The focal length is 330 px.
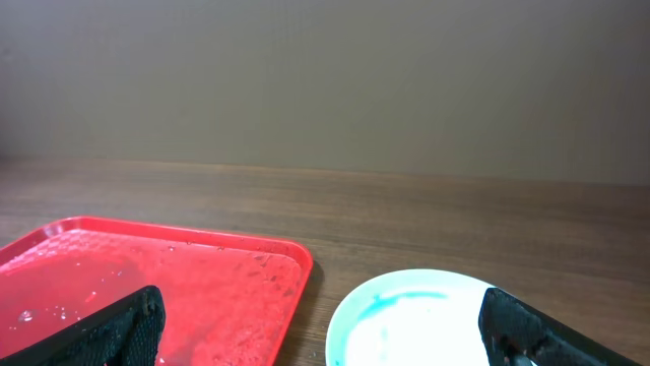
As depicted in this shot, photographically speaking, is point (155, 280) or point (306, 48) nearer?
point (155, 280)

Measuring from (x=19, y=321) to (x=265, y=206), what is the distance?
305 mm

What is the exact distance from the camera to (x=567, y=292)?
33.1 centimetres

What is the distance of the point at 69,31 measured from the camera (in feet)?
2.097

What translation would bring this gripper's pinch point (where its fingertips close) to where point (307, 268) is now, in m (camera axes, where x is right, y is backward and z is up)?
(-0.016, -0.273, -0.062)

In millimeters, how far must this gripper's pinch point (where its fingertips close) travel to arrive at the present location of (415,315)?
245

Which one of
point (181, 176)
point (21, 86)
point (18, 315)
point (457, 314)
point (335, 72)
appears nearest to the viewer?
point (457, 314)

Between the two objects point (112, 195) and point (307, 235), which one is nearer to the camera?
point (307, 235)

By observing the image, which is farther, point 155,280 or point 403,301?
point 155,280

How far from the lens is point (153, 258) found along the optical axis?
41.0cm

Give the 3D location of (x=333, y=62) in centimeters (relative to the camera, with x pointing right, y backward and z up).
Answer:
(1.9, -55.2, 20.0)

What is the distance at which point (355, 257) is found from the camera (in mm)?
397

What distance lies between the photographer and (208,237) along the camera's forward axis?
0.430 meters

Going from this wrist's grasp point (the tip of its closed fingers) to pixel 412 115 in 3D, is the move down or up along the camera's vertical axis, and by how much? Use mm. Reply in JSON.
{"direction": "up", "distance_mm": 148}

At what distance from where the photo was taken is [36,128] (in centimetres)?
77.4

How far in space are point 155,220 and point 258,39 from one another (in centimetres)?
34.1

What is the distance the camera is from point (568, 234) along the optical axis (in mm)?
417

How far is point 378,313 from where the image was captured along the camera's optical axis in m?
0.306

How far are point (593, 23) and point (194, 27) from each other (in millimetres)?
618

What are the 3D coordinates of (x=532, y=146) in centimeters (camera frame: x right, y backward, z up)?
(34.7, -53.9, 5.7)

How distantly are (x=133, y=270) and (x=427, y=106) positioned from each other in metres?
0.488

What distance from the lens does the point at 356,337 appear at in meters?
0.286

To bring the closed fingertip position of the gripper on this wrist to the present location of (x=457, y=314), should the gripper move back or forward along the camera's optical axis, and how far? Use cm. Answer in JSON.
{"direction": "forward", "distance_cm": 21.0}

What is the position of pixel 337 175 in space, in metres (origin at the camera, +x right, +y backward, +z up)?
(0.029, -0.614, 0.012)

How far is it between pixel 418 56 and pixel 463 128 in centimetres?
14.1

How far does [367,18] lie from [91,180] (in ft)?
1.986

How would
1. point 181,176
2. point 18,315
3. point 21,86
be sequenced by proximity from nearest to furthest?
1. point 18,315
2. point 181,176
3. point 21,86
